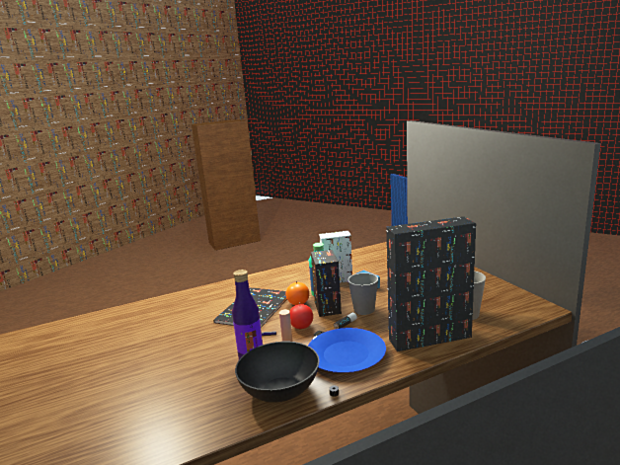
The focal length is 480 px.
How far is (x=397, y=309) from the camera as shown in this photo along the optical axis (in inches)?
43.73

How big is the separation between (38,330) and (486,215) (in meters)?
1.346

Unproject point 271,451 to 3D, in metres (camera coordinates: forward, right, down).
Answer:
(1.993, -0.152, 0.893)

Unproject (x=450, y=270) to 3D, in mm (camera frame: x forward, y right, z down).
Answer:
(1106, 327, 88)

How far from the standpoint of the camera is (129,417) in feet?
3.329

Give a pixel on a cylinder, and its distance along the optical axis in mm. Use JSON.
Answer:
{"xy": [285, 326], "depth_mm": 1200}

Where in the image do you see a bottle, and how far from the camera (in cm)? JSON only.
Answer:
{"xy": [245, 316], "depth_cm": 109.1}

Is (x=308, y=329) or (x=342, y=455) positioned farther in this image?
(x=308, y=329)

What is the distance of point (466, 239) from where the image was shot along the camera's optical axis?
42.87 inches

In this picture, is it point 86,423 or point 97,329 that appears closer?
point 86,423

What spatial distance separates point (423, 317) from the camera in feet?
3.710

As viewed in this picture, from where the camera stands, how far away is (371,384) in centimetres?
103.9

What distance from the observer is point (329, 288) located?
1.319 meters

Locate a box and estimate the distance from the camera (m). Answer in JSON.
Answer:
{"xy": [326, 282], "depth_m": 1.312}

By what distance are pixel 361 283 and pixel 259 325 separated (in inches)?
14.52

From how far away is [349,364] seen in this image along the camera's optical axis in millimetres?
1108

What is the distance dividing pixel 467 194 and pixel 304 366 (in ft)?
2.663

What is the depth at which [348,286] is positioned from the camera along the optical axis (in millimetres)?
1510

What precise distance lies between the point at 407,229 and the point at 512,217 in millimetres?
484

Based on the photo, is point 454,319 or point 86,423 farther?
point 454,319

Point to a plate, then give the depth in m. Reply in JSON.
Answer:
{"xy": [348, 349], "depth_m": 1.167}
